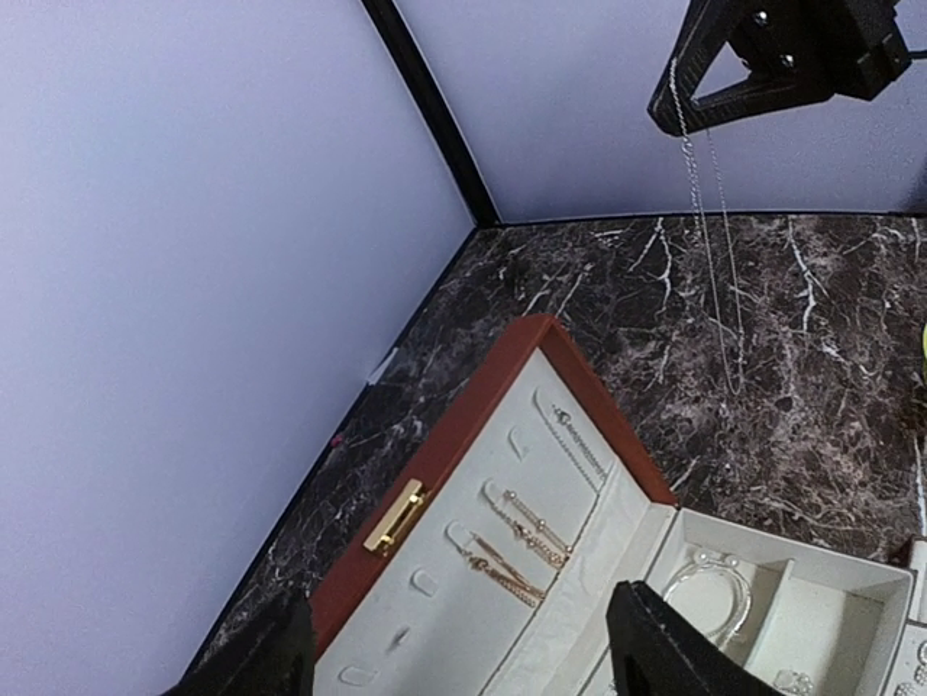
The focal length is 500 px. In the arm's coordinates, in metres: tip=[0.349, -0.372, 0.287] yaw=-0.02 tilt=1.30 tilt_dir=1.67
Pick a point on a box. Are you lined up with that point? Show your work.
Box: pixel (413, 616)
Going straight down, the gripper lands: below the image
Error right in the image ≈ -0.065 m
Error up in the image ≈ 0.038 m
Image right, in the arm's axes = (cos(yaw), sin(yaw)) = (cos(-0.02), sin(-0.02)) = (1.000, -0.020)
Image up, in the arm's axes = (-sin(yaw), cos(yaw)) = (0.020, 1.000)
Move = error right * image right + error up * image up = -0.065 * (1.000, -0.020) + 0.038 * (0.020, 1.000) = (-0.064, 0.039) m
New position = tip + move = (0.349, -0.372) + (-0.064, 0.039) = (0.285, -0.333) m
Length of the move = sqrt((-0.064)^2 + 0.039^2) = 0.075 m
Lined up (within 0.02 m)? 0.075 >= 0.02, so no
